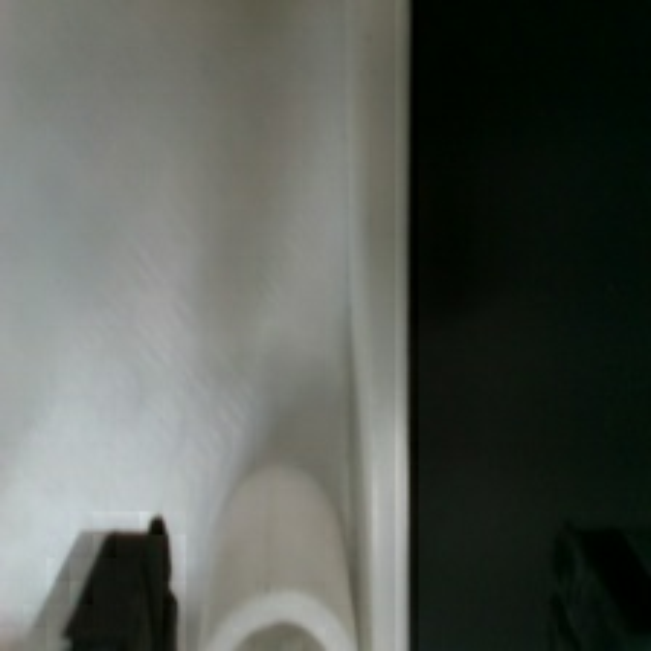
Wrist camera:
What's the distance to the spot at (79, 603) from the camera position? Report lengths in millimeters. Looks like 68 millimeters.
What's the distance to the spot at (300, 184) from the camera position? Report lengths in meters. I'd estimate 0.099 meters.
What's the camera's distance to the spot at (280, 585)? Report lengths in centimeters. It's 8.5 centimeters away.
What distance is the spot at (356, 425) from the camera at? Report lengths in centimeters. It's about 11.1 centimeters away.
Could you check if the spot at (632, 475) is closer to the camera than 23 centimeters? yes
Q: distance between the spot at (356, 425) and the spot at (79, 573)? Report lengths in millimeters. Straight line: 61 millimeters.
